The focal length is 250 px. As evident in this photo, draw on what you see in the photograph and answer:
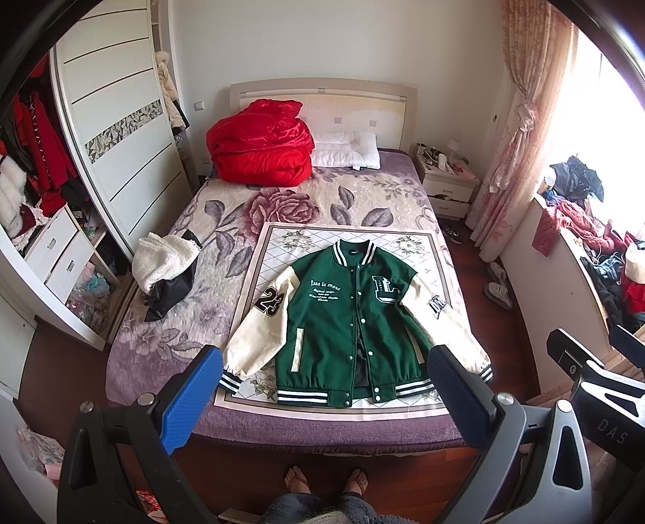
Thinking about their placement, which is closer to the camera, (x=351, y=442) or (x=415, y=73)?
(x=351, y=442)

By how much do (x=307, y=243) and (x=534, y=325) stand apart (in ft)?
4.86

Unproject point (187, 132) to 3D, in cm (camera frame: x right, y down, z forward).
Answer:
(-125.8, -126.9, 171.7)

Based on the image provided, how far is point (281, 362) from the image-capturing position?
724 millimetres

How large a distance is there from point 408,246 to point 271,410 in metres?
0.88

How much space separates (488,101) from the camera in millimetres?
1321

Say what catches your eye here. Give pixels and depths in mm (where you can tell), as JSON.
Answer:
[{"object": "nightstand", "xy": [448, 186], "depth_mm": 1674}, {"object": "wardrobe", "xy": [101, 141]}, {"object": "white quilted mat", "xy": [278, 246], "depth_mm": 1072}, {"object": "red duvet", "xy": [262, 145], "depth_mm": 1216}, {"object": "green varsity jacket", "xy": [347, 323], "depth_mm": 828}]

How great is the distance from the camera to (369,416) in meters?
0.63

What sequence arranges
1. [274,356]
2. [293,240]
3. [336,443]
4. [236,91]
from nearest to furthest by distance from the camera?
1. [336,443]
2. [274,356]
3. [293,240]
4. [236,91]

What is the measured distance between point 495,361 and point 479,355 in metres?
0.65

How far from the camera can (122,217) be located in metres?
1.19

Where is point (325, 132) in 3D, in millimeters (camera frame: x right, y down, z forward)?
(0, -1014, 1594)

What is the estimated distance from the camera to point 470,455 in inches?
32.17

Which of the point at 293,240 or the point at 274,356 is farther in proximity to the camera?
the point at 293,240

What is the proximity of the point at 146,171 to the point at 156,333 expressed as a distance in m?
1.30

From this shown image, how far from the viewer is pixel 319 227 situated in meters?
1.16

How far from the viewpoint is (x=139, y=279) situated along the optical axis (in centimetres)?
81.0

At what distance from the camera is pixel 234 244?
107.2 centimetres
